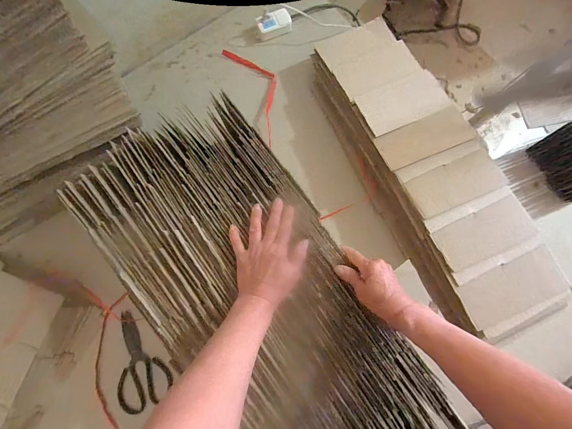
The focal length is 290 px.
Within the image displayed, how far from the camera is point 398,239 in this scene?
0.643 m

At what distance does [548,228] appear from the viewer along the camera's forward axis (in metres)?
1.075

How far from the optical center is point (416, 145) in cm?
59.2

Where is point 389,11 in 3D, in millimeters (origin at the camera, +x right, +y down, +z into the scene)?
(444, -876, 1229)

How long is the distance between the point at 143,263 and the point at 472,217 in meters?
0.604

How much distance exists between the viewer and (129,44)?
0.666 meters

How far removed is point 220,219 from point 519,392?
1.344 ft

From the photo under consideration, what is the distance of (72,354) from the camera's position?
596 mm

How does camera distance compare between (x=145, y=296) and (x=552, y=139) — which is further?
(x=552, y=139)

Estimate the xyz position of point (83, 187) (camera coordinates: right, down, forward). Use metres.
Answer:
(-0.338, -0.045, 0.483)

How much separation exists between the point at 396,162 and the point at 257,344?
432 millimetres

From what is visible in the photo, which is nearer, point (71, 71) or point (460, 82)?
point (71, 71)

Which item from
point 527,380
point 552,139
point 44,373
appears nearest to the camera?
point 527,380

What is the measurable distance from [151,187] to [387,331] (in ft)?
1.439

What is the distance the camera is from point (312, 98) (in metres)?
0.712

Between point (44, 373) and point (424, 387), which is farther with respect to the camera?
point (44, 373)

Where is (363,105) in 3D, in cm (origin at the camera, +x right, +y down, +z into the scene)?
(16.4, -22.9, 60.5)

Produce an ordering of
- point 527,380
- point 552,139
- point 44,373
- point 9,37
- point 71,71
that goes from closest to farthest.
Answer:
1. point 527,380
2. point 9,37
3. point 71,71
4. point 44,373
5. point 552,139

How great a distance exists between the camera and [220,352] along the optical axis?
0.318 m

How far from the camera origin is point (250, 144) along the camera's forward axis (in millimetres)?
498

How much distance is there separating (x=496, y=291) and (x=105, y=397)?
79.8 centimetres

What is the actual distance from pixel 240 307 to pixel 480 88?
132.3 cm

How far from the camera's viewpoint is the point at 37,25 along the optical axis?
1.236 ft
